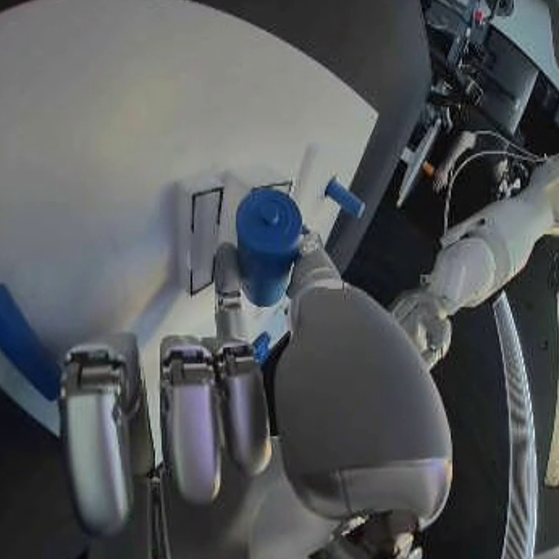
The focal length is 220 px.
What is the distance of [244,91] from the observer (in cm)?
10.0

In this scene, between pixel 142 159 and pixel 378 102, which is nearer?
pixel 142 159

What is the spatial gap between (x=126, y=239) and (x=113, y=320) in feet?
0.13

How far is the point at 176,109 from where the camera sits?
0.08 metres

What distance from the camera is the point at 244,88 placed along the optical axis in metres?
0.10

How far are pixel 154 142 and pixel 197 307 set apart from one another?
10.5 cm

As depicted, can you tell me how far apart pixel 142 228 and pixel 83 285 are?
0.04 m

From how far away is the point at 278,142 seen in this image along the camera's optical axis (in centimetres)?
14.1

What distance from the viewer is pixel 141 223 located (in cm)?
9.0

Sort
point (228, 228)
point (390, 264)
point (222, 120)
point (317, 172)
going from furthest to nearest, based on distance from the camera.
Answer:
point (390, 264)
point (317, 172)
point (228, 228)
point (222, 120)

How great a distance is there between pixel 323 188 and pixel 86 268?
0.704 feet

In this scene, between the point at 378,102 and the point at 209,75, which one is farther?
the point at 378,102

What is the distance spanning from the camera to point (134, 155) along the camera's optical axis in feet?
0.24

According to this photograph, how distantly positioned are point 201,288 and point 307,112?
0.13 m

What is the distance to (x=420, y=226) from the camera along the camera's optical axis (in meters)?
1.63

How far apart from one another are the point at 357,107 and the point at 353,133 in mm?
26

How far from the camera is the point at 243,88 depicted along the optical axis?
9.8cm

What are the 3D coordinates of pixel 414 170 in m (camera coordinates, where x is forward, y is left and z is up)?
(1.337, -0.954, 0.645)

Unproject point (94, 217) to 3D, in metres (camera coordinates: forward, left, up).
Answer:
(0.069, 0.075, 0.023)

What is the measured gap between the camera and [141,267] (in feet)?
0.33

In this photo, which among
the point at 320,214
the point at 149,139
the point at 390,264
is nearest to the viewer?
the point at 149,139

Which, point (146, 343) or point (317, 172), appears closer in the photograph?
point (146, 343)

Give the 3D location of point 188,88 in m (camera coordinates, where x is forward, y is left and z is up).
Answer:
(0.077, 0.038, 0.067)
